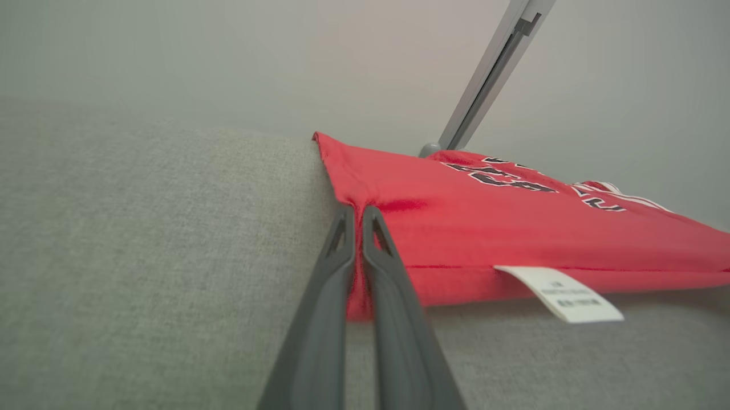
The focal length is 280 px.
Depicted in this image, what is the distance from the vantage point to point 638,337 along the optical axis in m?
0.17

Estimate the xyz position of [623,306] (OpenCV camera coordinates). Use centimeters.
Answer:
(17.7, 7.6, 18.2)

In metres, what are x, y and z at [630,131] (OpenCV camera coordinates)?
(0.581, -0.142, 0.585)

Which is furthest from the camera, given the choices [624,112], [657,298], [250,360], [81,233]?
[624,112]

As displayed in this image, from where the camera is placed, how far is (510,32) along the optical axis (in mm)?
458

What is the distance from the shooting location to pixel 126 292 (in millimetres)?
118

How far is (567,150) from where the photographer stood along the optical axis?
0.61m

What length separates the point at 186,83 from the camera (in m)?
0.49

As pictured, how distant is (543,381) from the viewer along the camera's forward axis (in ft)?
0.43

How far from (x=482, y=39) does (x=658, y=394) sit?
0.49m

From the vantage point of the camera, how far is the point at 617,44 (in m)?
0.47

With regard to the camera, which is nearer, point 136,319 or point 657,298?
point 136,319

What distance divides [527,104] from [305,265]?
568 millimetres

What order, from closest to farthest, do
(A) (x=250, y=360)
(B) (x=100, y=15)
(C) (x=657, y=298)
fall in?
1. (A) (x=250, y=360)
2. (C) (x=657, y=298)
3. (B) (x=100, y=15)

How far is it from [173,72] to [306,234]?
0.49m

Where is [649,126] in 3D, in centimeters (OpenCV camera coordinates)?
(62.0, -15.1, 57.7)

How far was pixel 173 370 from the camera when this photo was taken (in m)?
0.10

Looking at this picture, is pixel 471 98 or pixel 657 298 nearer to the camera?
pixel 657 298

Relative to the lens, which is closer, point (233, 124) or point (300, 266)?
point (300, 266)

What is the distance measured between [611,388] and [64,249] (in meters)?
0.28

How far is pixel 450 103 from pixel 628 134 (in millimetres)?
421

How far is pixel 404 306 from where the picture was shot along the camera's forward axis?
0.07 meters

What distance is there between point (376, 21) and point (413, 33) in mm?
63
